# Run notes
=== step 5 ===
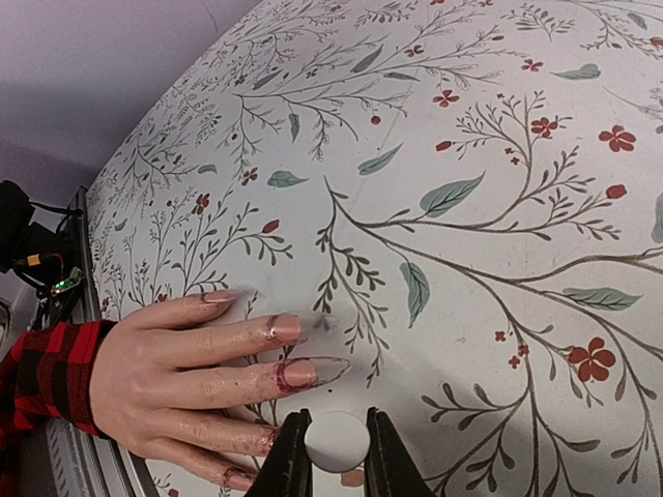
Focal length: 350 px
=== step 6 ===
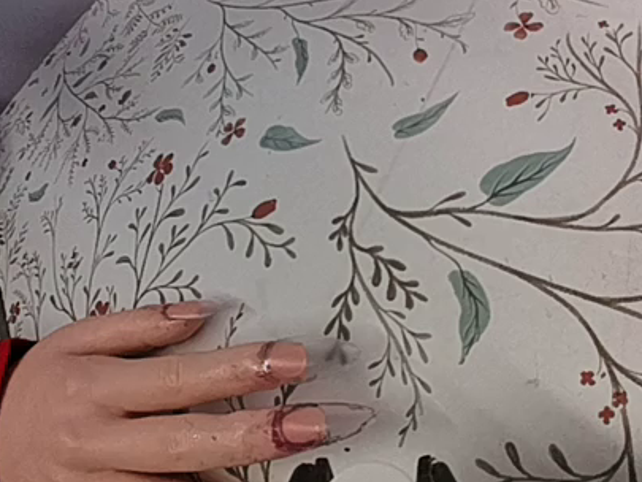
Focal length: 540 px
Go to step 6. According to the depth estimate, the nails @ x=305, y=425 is 12.7 cm from the camera.
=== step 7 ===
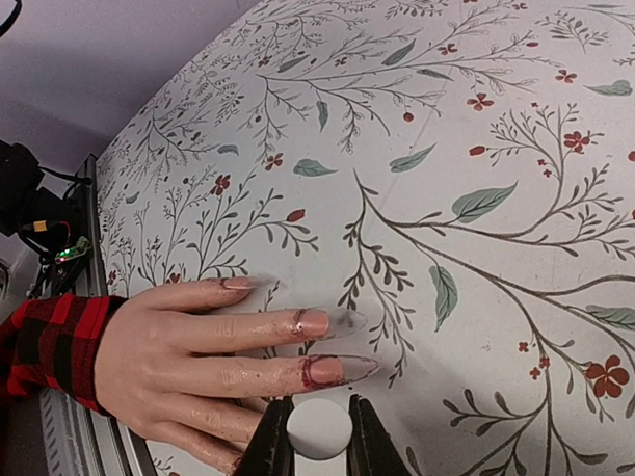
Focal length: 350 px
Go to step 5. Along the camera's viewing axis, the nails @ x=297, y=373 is 11.5 cm out.
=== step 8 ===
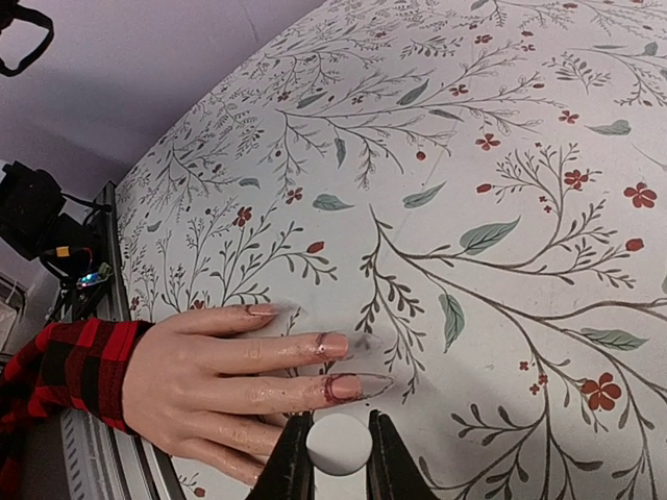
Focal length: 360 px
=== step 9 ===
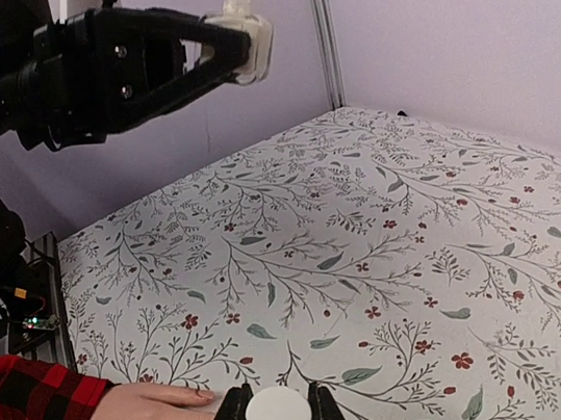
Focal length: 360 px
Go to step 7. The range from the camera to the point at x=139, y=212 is 29.4 cm.
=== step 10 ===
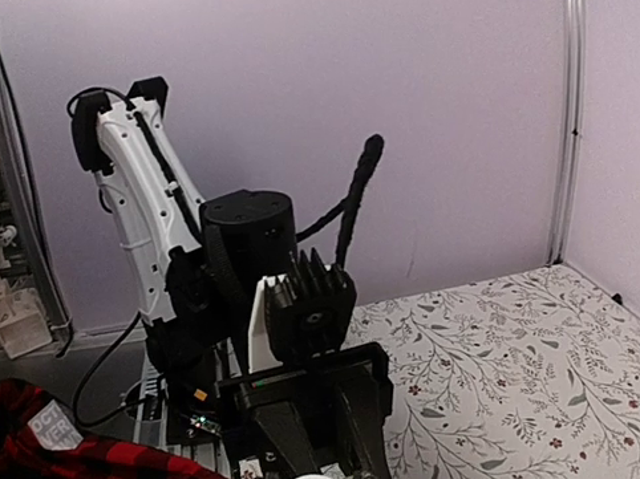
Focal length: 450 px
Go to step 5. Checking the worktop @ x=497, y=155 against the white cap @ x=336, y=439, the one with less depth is the white cap.
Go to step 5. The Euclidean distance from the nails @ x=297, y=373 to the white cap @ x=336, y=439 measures 3.9 cm.
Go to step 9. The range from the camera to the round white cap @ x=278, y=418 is 7.1 cm.
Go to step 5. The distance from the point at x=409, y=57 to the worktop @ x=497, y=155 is 11.0 cm.
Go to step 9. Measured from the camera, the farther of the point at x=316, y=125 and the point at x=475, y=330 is the point at x=316, y=125.
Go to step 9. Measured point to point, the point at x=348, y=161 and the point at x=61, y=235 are 55.6 cm apart.
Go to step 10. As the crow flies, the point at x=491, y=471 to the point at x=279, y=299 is 42.4 cm.
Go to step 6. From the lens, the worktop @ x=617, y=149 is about 13.8 cm away.
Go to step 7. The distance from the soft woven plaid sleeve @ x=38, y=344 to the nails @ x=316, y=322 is 20.0 cm.
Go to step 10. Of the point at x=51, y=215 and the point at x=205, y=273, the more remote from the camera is the point at x=51, y=215.
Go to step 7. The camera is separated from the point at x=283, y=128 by 24.3 cm.
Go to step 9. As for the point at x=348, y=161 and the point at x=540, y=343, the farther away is the point at x=348, y=161.
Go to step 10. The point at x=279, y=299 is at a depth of 17.5 cm.
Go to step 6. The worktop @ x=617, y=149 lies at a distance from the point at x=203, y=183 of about 16.7 cm.
